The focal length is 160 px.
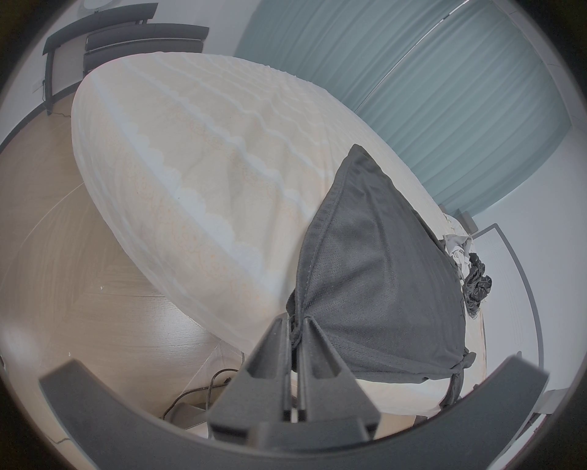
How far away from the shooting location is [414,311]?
174mm

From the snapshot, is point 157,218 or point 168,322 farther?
point 168,322

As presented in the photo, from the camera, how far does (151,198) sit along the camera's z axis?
9.1 cm

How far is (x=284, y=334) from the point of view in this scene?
7.1 centimetres

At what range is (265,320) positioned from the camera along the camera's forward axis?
0.339ft

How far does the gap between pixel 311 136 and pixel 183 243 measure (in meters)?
0.250

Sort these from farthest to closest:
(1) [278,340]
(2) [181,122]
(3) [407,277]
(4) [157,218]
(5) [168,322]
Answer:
(5) [168,322]
(3) [407,277]
(2) [181,122]
(4) [157,218]
(1) [278,340]

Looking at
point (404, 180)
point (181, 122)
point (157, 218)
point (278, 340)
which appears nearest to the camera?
point (278, 340)

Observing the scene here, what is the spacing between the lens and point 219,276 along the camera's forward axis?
99 mm

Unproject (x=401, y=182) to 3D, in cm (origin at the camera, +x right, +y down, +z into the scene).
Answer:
(39.0, -18.4, 48.4)

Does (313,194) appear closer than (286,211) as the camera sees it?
No

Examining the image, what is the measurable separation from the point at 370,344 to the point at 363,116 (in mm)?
1747

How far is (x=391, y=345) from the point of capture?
0.414 feet

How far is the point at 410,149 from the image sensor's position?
118.6 centimetres

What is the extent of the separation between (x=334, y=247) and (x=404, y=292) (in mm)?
134

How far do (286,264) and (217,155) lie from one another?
0.112m

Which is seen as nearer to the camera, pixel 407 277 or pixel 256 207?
pixel 256 207

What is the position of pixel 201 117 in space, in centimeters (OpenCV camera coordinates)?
(-10.2, -13.0, 13.6)

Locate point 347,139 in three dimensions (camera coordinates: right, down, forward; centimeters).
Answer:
(14.1, -24.4, 35.9)

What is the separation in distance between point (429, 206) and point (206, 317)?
1.033 meters

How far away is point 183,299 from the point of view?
0.415 feet

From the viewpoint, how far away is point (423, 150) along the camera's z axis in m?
1.125

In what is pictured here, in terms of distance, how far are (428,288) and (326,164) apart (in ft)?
0.943
